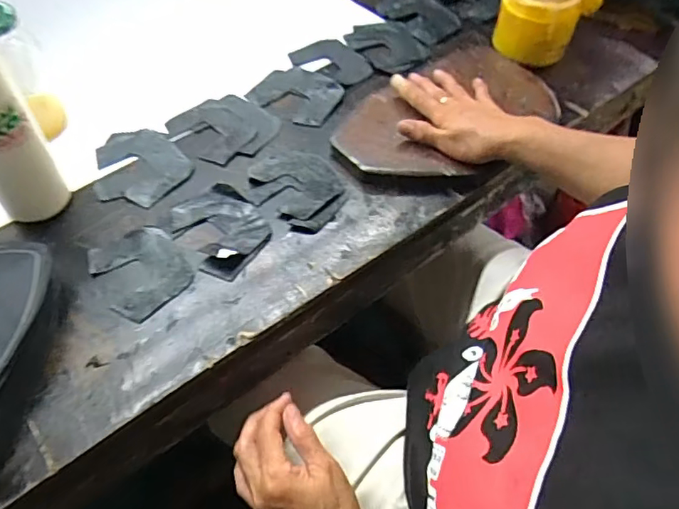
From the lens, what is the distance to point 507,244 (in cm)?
64.5

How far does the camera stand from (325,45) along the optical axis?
0.730 meters

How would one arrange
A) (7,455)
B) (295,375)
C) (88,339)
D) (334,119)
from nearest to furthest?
1. (7,455)
2. (88,339)
3. (295,375)
4. (334,119)

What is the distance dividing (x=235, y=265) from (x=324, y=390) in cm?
15.5

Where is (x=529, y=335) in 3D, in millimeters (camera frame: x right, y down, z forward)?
(102, 43, 296)

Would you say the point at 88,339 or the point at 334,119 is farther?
the point at 334,119

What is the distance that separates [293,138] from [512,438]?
0.441 meters

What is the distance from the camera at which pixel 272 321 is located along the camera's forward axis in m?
0.488

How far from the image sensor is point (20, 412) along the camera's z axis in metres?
0.437

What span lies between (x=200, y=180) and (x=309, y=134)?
138 millimetres

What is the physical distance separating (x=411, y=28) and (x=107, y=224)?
1.545ft

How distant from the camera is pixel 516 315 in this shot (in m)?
0.315

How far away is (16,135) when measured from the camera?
18.91 inches

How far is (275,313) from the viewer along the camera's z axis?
492 millimetres

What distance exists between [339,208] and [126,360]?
0.248 metres

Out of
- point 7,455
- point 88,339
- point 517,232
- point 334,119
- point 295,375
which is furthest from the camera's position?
point 517,232

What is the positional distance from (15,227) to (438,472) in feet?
1.551

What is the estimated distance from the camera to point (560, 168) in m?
0.516

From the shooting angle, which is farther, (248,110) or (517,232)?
(517,232)

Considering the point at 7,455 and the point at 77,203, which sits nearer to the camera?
the point at 7,455

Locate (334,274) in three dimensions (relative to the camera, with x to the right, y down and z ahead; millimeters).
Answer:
(-4, 19, 519)

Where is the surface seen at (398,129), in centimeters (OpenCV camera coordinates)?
(6.4, -13.5, 59.4)

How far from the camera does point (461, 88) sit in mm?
622
